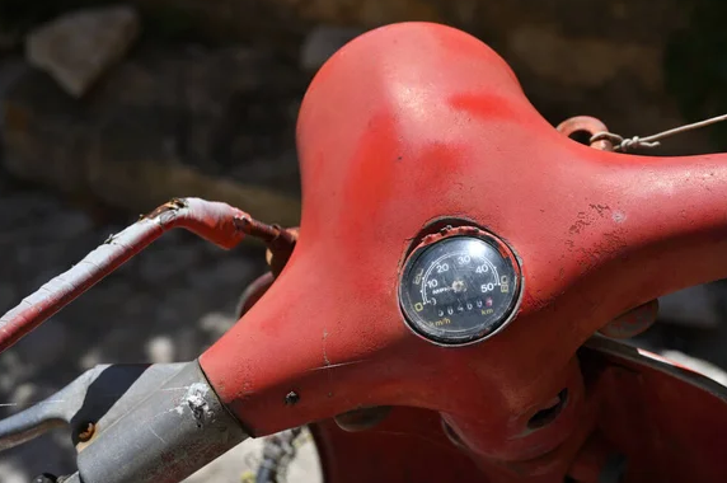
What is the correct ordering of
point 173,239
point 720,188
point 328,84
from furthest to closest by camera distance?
1. point 173,239
2. point 328,84
3. point 720,188

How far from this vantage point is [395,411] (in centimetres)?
135

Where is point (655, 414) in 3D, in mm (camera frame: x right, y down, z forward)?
(414, 246, 1283)

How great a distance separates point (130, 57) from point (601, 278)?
237cm

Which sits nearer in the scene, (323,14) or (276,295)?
(276,295)

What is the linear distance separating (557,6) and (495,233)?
174 cm

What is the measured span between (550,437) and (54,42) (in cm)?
240

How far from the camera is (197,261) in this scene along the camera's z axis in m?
2.68

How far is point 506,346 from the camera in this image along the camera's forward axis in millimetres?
952

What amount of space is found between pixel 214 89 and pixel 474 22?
835 mm

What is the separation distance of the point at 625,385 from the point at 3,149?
2.45 m

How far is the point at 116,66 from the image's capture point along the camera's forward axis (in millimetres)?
2972

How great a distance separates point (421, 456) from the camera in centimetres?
144

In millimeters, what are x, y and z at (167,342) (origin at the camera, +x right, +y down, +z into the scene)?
(-531, 273, 2444)

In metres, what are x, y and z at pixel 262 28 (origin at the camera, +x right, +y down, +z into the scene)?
(-0.34, -0.72, 3.04)

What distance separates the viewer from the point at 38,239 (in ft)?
9.17

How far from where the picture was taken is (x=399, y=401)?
103 centimetres

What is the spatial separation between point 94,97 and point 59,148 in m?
0.20

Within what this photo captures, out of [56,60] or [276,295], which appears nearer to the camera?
[276,295]

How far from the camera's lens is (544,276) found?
0.95 meters

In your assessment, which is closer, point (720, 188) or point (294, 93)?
point (720, 188)

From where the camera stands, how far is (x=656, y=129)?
8.23ft

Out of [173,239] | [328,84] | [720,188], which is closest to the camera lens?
[720,188]
